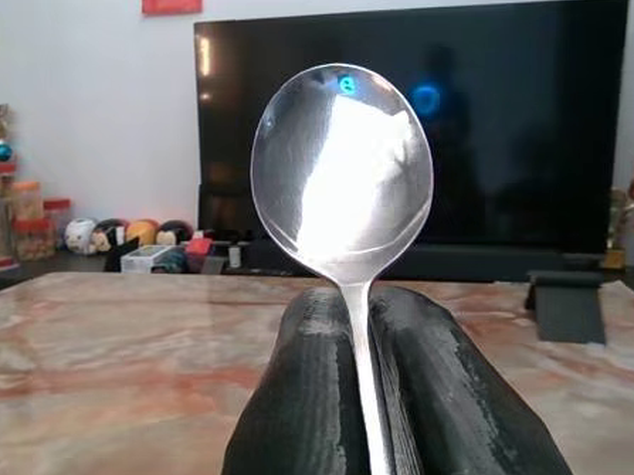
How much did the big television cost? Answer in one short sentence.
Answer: I can't tell its price from the photo.
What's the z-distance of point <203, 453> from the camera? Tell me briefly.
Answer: The camera depth at point <203, 453> is 39.0 cm.
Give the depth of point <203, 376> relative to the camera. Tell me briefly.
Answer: Point <203, 376> sits 51.3 cm from the camera.
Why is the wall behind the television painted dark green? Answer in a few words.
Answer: It isn't green; it's whitish.
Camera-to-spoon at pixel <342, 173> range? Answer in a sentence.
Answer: The range from the camera to the spoon at pixel <342, 173> is 12.0 cm.
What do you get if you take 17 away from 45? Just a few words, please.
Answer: It's 28.
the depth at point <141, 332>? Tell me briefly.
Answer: From the lens, point <141, 332> is about 63.8 cm away.
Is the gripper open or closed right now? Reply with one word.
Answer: Closed
